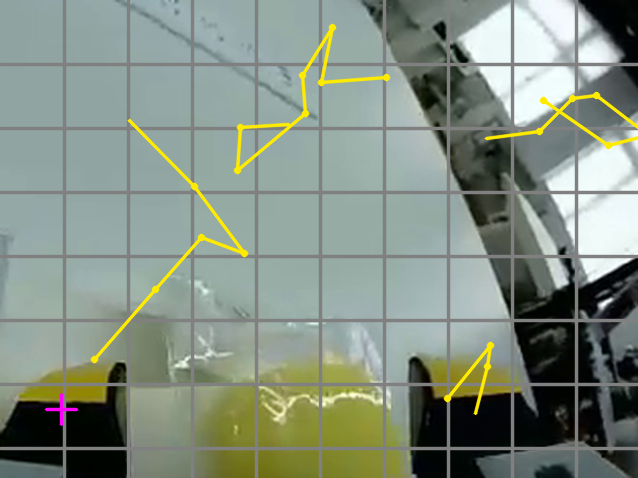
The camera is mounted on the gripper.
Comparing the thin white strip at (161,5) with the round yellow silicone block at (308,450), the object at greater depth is the thin white strip.
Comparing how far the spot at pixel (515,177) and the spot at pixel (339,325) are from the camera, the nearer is the spot at pixel (339,325).
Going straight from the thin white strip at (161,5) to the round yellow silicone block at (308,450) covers 285 mm.
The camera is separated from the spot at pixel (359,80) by 547 mm.
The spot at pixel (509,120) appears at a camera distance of 4671 mm.
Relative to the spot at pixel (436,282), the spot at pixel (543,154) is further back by 3975 mm.
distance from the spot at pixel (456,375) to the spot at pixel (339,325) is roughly 164 mm
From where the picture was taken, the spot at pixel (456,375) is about 98 mm away.
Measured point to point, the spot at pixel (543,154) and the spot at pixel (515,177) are 459 mm apart.
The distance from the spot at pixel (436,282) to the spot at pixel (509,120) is 4971 mm.
